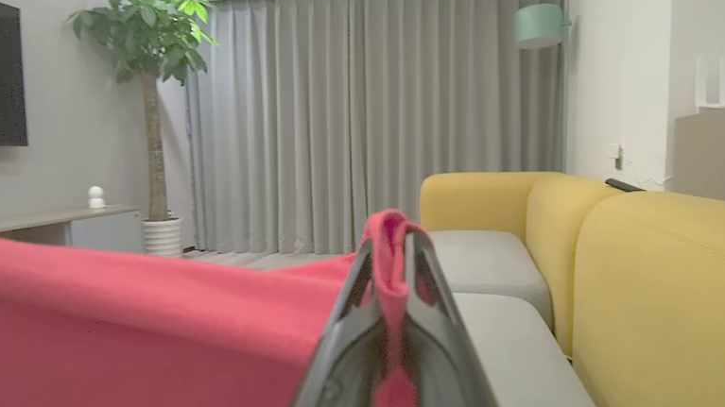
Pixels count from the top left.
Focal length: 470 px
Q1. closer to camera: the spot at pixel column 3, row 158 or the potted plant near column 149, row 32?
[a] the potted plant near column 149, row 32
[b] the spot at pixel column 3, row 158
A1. b

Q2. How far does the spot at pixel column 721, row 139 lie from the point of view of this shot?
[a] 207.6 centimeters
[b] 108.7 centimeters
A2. b

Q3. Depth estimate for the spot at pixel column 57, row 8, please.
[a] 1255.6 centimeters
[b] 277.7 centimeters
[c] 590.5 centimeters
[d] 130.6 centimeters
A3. b

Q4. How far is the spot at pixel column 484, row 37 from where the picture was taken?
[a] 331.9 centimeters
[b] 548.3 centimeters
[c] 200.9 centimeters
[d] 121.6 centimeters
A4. a

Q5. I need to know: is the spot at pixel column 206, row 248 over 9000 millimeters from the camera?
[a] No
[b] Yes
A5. a

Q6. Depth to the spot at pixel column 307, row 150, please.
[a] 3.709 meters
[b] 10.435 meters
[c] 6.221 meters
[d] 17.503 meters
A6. a

